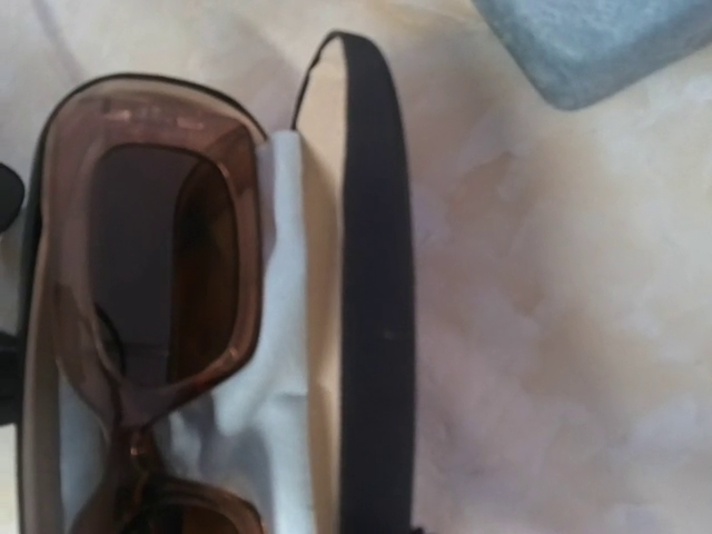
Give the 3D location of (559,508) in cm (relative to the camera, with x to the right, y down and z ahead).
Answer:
(4.8, 5.6, 12.1)

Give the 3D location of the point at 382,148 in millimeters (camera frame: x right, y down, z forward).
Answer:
(5, -20, 95)

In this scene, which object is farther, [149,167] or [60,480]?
[149,167]

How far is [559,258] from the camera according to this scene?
0.128 metres

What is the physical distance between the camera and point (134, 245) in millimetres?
125

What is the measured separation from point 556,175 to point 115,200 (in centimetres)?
10.3

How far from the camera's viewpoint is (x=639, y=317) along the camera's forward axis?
0.397ft

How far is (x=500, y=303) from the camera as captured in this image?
0.131 m

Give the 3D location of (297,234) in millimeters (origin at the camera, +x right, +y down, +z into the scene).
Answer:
(-12, -8, 130)

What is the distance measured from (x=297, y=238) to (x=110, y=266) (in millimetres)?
43

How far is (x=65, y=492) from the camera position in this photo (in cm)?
10.7

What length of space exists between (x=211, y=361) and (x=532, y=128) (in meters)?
0.094

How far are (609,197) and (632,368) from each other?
0.132ft

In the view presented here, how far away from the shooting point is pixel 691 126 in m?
0.122

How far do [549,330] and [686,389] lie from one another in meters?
0.035

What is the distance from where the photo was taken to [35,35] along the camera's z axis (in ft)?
0.630

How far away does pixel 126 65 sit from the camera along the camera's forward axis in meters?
0.175

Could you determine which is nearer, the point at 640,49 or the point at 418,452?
the point at 640,49

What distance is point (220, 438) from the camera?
0.416 feet

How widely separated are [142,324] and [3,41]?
157mm
